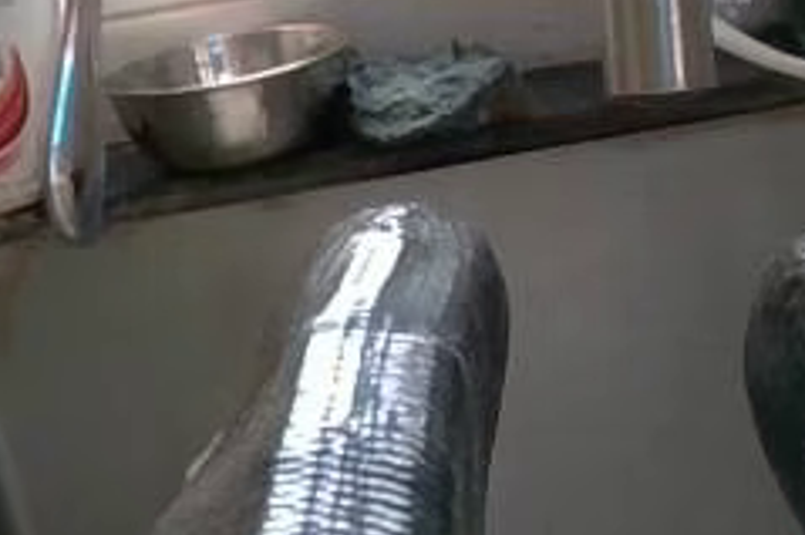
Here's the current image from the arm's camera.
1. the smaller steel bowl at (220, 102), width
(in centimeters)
7.4 cm
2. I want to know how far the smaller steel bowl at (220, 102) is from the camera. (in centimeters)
43.8 cm
